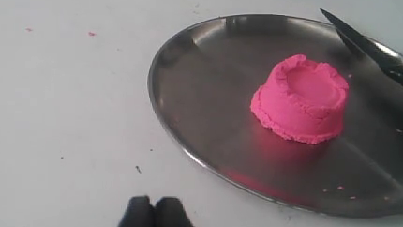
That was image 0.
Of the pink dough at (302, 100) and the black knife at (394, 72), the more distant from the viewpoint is the black knife.
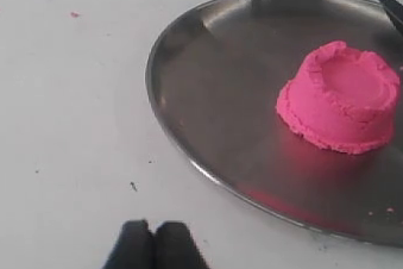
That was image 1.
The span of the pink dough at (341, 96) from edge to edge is 65 mm.
